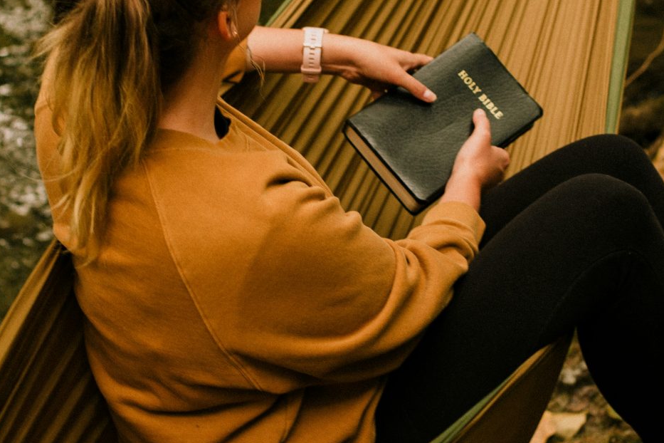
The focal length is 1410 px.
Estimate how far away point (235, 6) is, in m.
1.602
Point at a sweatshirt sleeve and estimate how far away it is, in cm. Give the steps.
Position in the image: (312, 273)
Endpoints: (170, 240), (446, 303)
Apparent span = √((446 − 170)² + (303 − 240)²) = 283 px
Physical span ≈ 30.7 cm
Depth = focal length × physical span ÷ apparent span = 1410 × 30.7 ÷ 283 = 153.0 cm
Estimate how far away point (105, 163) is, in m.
1.518
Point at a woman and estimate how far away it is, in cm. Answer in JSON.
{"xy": [336, 303], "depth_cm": 154.2}
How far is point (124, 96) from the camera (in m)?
1.503
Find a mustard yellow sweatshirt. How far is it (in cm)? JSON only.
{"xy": [250, 333], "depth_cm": 152.2}
